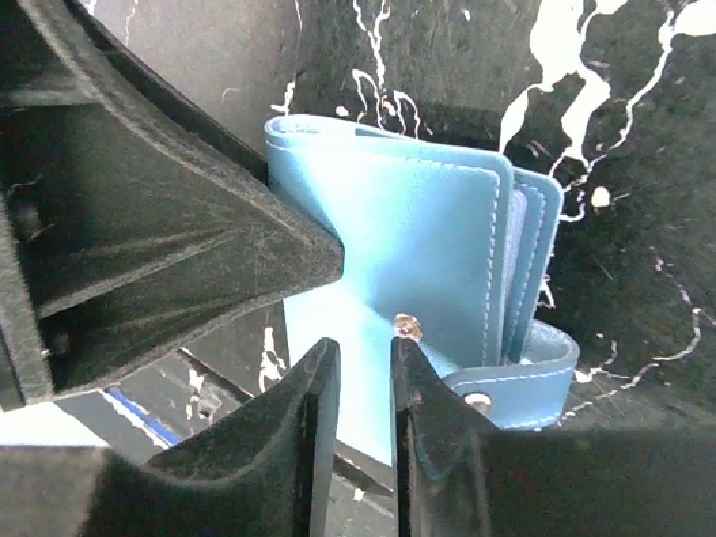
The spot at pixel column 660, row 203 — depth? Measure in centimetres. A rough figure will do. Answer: 13
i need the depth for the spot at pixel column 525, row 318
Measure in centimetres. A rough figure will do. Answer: 15
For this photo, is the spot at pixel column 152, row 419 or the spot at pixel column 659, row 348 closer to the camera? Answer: spot at pixel column 659, row 348
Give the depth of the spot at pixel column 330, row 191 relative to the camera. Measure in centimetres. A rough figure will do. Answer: 15
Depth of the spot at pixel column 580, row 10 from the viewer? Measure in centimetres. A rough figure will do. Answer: 12
